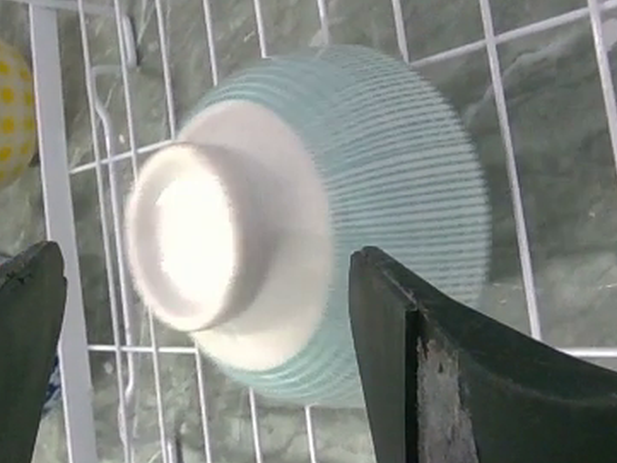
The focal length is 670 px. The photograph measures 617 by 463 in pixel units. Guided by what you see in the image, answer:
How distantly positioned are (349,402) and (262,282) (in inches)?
1.86

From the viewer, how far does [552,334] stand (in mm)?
230

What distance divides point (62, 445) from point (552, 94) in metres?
0.354

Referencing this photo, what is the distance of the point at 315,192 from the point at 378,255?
0.038m

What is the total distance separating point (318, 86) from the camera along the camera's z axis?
18.0 centimetres

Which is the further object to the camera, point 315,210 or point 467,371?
point 315,210

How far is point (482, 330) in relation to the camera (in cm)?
9.7

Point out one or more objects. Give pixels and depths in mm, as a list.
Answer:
- bowl (356, 216): 169 mm

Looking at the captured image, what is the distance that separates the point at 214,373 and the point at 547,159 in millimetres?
184

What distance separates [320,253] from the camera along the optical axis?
0.552 feet

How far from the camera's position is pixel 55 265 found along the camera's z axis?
0.452ft

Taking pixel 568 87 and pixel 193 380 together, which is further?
pixel 193 380

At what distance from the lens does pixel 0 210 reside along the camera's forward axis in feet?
1.458

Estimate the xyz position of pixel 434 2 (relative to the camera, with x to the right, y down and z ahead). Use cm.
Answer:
(4.5, -8.3, 24.2)

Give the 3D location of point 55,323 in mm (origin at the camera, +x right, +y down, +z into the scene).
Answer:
(-53, 20, 139)

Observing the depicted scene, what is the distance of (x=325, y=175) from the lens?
0.169 metres

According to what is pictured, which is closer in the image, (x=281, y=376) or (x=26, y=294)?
(x=26, y=294)

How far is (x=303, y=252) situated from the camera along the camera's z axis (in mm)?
168
